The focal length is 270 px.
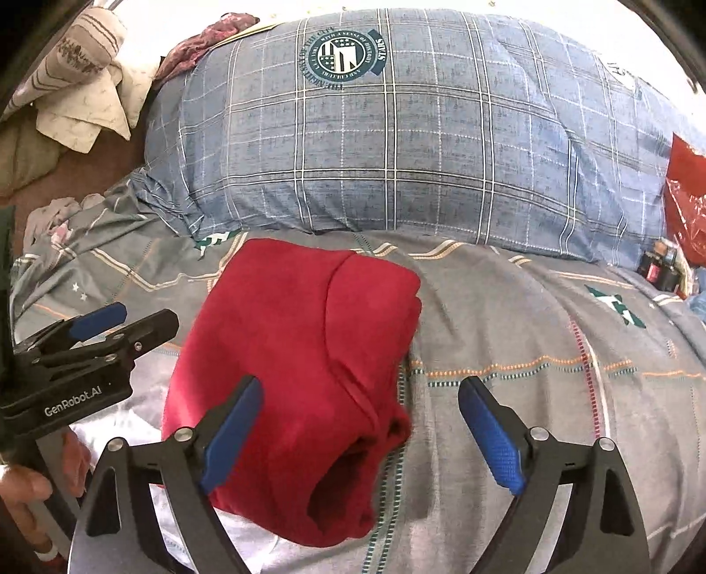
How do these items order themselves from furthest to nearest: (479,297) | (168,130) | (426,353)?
1. (168,130)
2. (479,297)
3. (426,353)

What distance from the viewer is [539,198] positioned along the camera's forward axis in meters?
0.347

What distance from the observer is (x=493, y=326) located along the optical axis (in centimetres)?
28.5

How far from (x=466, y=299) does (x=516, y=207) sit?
199 millimetres

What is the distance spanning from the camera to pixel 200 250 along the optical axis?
472 mm

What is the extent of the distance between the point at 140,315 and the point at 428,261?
0.504m

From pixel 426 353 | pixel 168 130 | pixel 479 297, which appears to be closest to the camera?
pixel 426 353

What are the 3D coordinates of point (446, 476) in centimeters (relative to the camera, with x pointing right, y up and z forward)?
(6.9, -13.5, 16.9)

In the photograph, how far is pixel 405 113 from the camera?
34.6cm

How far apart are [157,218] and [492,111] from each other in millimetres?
665

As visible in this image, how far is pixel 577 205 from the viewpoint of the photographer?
0.327 metres

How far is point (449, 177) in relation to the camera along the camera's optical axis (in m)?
0.377

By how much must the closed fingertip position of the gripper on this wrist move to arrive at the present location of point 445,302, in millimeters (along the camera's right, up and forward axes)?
(106, 35, 190)

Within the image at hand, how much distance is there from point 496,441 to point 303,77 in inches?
20.62

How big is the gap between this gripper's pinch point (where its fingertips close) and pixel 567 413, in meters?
0.227

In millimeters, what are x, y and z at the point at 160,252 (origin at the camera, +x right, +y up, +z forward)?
(-400, 101, 439)

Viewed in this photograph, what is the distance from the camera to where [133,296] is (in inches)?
14.89

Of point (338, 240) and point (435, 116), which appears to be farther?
point (338, 240)

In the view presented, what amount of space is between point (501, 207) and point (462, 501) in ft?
1.337

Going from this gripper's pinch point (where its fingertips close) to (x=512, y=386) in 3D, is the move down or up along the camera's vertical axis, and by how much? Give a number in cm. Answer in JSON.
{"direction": "down", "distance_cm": 4.6}

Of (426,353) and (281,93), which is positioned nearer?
(426,353)

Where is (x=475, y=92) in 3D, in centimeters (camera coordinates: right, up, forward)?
(18.6, 32.6, 29.9)

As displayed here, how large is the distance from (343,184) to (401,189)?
0.097 meters

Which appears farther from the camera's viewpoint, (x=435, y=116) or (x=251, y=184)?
(x=251, y=184)

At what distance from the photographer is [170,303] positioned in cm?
37.4

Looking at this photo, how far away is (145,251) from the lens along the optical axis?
0.416 meters

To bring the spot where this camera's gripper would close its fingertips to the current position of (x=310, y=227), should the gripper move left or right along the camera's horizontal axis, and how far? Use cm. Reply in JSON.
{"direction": "left", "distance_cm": 8.6}
